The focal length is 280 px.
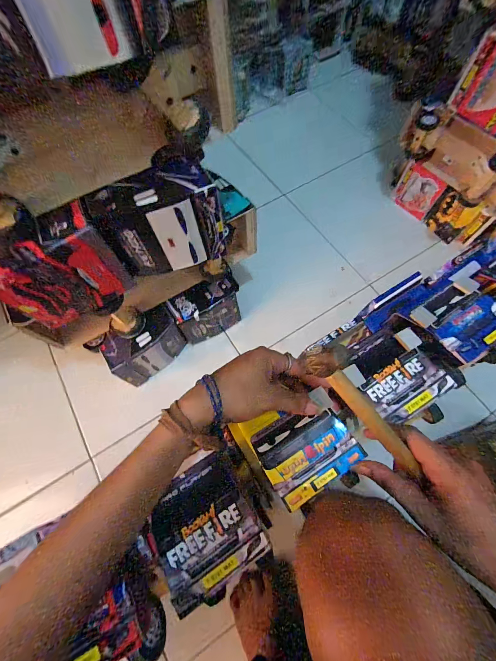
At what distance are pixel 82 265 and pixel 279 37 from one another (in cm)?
108.0

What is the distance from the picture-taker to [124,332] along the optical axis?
0.552 metres

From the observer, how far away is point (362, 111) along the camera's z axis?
106.5 centimetres

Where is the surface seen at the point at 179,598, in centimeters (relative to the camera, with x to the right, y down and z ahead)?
(-6.2, 24.4, 25.3)

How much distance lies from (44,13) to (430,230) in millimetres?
914

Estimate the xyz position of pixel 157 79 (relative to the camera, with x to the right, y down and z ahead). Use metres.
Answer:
(-0.096, -0.266, 0.295)

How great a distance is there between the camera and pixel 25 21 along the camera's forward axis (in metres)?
0.185

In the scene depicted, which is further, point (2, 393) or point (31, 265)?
point (2, 393)

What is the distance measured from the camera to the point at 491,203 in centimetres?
65.4

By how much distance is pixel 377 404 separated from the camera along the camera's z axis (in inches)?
12.48

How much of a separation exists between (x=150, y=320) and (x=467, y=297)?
21.17 inches

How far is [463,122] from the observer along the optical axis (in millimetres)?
612

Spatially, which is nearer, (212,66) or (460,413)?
(212,66)

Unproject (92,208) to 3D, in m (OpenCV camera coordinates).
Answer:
(-0.191, -0.150, 0.342)

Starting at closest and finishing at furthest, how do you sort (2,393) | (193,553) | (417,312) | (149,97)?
1. (193,553)
2. (149,97)
3. (417,312)
4. (2,393)

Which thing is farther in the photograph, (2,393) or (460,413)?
(2,393)

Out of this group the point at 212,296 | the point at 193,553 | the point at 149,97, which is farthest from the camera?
the point at 212,296

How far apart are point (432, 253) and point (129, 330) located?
0.852 meters

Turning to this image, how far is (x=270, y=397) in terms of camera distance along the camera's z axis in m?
0.289

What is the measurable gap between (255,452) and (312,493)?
0.069 meters

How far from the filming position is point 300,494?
27.9 cm

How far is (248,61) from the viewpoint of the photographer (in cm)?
93.2

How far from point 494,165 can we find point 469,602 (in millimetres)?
745
